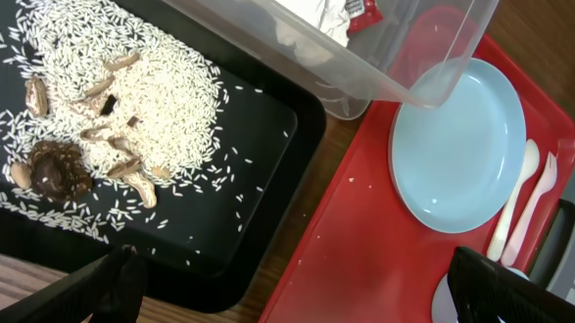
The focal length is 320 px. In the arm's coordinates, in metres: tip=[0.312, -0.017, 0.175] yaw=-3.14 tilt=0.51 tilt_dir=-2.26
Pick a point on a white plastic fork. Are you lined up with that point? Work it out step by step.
White plastic fork: at (546, 184)
Where the gripper would land: (222, 176)
Offset right in the image ≈ 0.402 m
Offset up in the image ≈ -0.026 m
Image right, in the arm's axes = (cos(yaw), sin(yaw)) = (cos(-3.14), sin(-3.14)) = (-1.000, -0.002)
Image up, in the arm's axes = (-sin(yaw), cos(yaw)) = (0.002, -1.000)
Move = offset right × image right + offset up × image up = 0.402 × (-1.000, -0.002) + (-0.026) × (0.002, -1.000) = (-0.402, 0.025) m
Goal = tip + move = (0.312, -0.017) + (-0.402, 0.025) = (-0.090, 0.008) m
Length of the move = √((-0.402)² + 0.025²) = 0.403 m
Lined up (within 0.02 m)? 0.403 ≥ 0.02, so no
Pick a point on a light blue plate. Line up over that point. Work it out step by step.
Light blue plate: at (456, 141)
Where the gripper would land: (222, 176)
Offset right in the image ≈ 0.254 m
Offset up in the image ≈ 0.029 m
Image right, in the arm's axes = (cos(yaw), sin(yaw)) = (cos(-3.14), sin(-3.14)) = (-1.000, -0.002)
Image up, in the arm's axes = (-sin(yaw), cos(yaw)) = (0.002, -1.000)
Move = offset right × image right + offset up × image up = 0.254 × (-1.000, -0.002) + 0.029 × (0.002, -1.000) = (-0.254, -0.030) m
Goal = tip + move = (0.312, -0.017) + (-0.254, -0.030) = (0.058, -0.047) m
Length of the move = √((-0.254)² + (-0.030)²) = 0.256 m
Lined up before moving (within 0.02 m)? 0.256 ≥ 0.02, so no
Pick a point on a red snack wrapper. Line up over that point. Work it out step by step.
Red snack wrapper: at (365, 14)
Where the gripper would land: (222, 176)
Offset right in the image ≈ 0.126 m
Offset up in the image ≈ 0.146 m
Image right, in the arm's axes = (cos(yaw), sin(yaw)) = (cos(-3.14), sin(-3.14)) = (-1.000, -0.002)
Image up, in the arm's axes = (-sin(yaw), cos(yaw)) = (0.002, -1.000)
Move = offset right × image right + offset up × image up = 0.126 × (-1.000, -0.002) + 0.146 × (0.002, -1.000) = (-0.126, -0.146) m
Goal = tip + move = (0.312, -0.017) + (-0.126, -0.146) = (0.186, -0.163) m
Length of the move = √((-0.126)² + (-0.146)²) = 0.193 m
Lined up before moving (within 0.02 m)? 0.193 ≥ 0.02, so no
